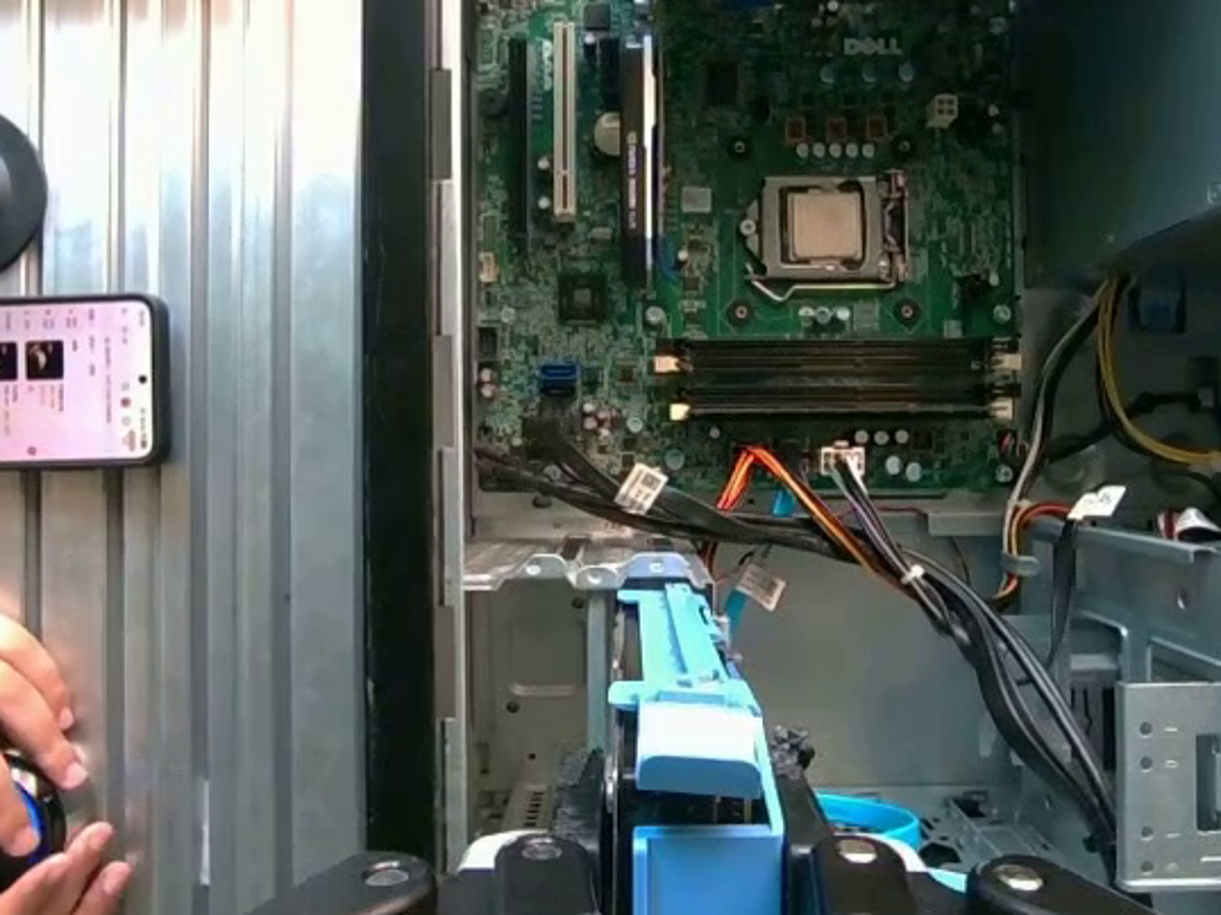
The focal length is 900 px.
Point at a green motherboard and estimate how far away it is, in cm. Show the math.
Position in the image: (865, 87)
Opposite edges: (478, 223), (1013, 229)
Apparent size = √((1013 - 478)² + (229 - 223)²) = 535 px
True size ≈ 24.2 cm
Distance = focal length × true size / apparent size = 900 × 24.2 / 535 = 40.7 cm
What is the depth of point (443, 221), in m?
0.25
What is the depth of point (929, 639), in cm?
42.2
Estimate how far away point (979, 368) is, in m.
0.40
